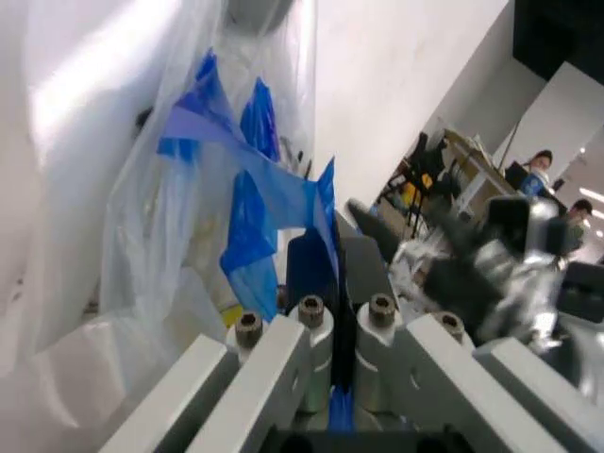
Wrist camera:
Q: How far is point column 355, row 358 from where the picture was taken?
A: Approximately 9.0 centimetres
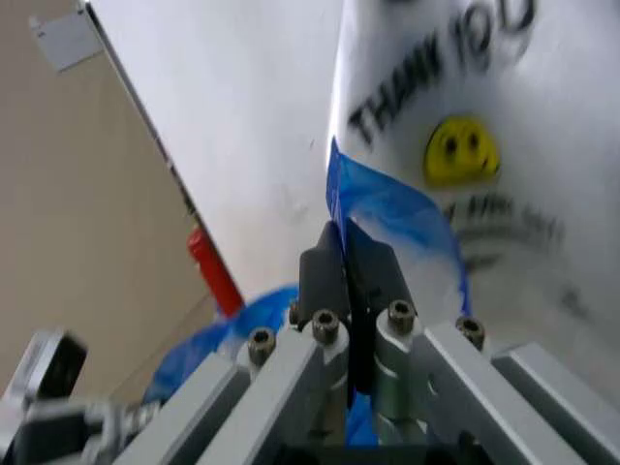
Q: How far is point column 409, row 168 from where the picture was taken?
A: Approximately 36.2 centimetres
